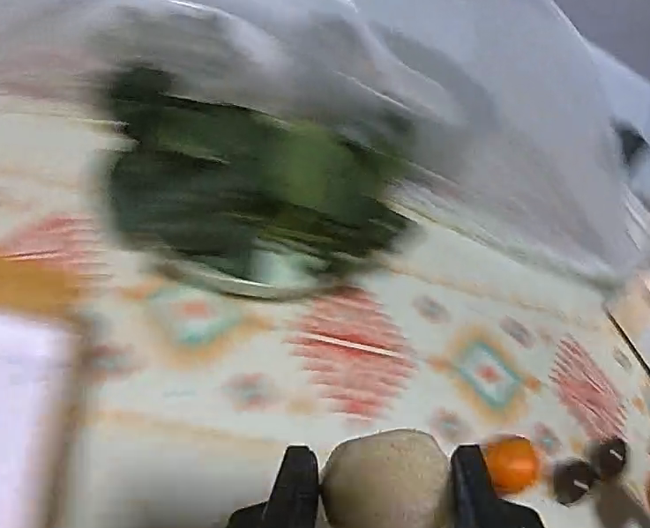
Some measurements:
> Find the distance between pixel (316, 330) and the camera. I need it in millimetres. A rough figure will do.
307
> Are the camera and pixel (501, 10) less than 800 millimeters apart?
yep
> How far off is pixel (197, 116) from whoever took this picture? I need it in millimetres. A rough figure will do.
290
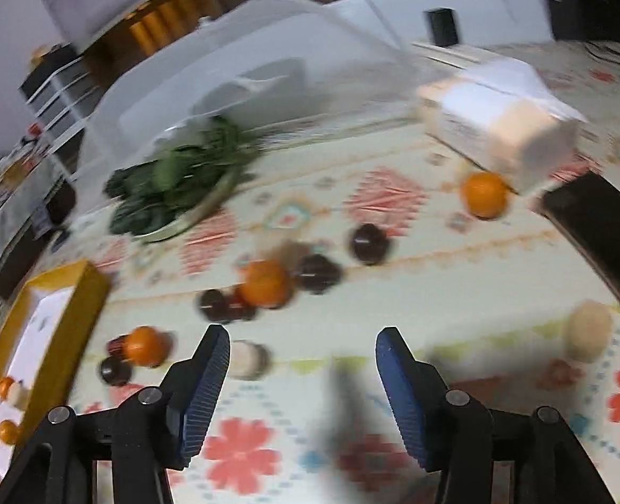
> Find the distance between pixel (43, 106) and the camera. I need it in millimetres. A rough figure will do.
1093
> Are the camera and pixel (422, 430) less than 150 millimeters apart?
yep
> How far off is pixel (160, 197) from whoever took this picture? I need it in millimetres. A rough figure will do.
360
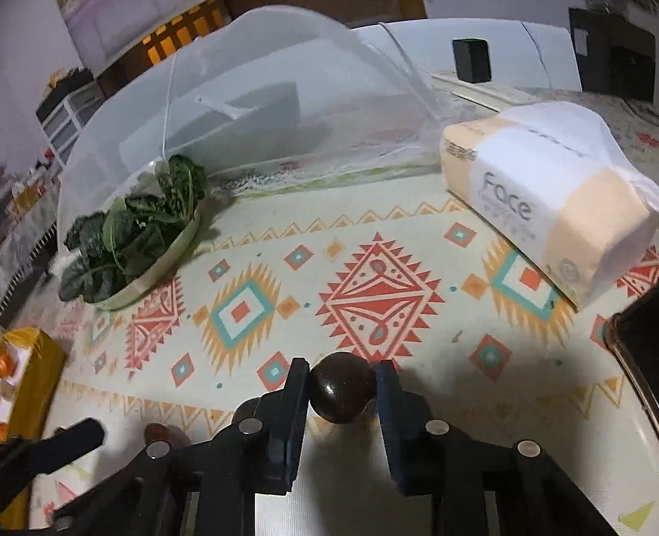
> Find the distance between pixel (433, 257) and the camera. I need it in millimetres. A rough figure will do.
184
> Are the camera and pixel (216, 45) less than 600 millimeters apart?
yep
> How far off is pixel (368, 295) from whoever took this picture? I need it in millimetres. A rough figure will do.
179
